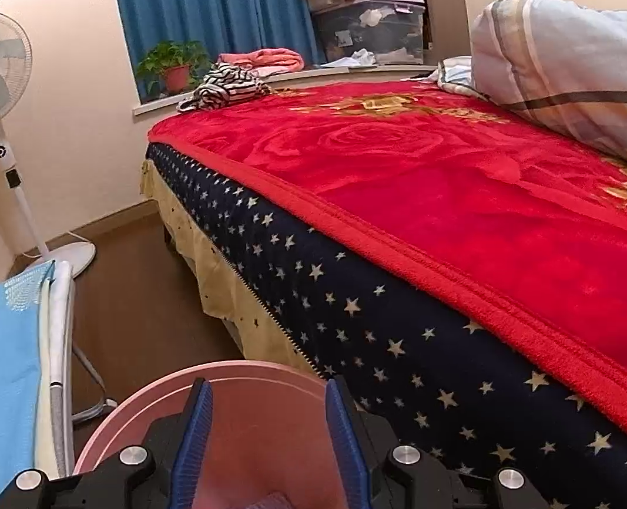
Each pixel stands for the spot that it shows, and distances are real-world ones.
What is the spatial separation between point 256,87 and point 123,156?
80.2cm

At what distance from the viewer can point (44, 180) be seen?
3.897 feet

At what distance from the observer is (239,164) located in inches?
15.35

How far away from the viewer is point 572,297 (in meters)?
0.140

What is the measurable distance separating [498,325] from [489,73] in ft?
2.253

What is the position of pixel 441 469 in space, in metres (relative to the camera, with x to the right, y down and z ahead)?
(0.030, 0.047, 0.067)

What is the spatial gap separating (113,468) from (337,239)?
0.626ft

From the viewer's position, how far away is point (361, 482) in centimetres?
6.7

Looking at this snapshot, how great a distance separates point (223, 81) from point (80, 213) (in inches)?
37.52

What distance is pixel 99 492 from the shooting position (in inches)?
2.01

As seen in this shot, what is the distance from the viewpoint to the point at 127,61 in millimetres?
1223

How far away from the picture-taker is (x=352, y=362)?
0.780 feet

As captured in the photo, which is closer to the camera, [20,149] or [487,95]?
[487,95]

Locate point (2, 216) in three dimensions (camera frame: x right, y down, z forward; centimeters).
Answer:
(-130.8, -21.9, 112.0)

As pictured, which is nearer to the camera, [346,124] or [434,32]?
[346,124]

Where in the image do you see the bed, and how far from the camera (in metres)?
(473, 221), 0.210 metres

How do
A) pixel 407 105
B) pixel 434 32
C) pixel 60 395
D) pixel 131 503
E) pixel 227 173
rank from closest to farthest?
pixel 131 503 < pixel 60 395 < pixel 227 173 < pixel 407 105 < pixel 434 32

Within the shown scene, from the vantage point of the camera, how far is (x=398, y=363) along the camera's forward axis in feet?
0.617
